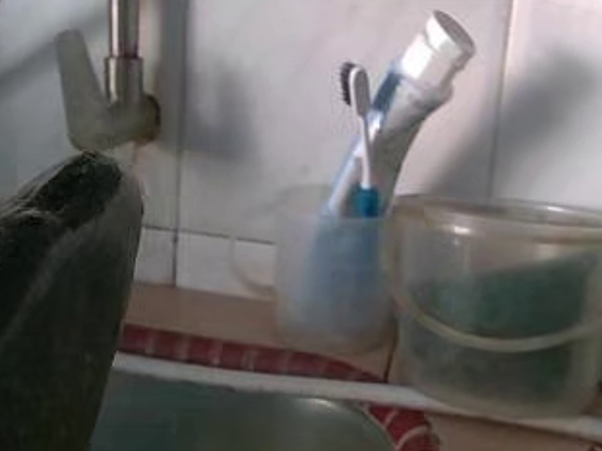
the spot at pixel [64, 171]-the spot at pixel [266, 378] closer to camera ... spot at pixel [64, 171]
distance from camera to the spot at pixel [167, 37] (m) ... 0.466
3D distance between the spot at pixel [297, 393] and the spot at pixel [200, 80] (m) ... 0.194
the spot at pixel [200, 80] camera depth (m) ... 0.469
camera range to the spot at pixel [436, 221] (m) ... 0.359
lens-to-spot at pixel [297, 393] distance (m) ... 0.400
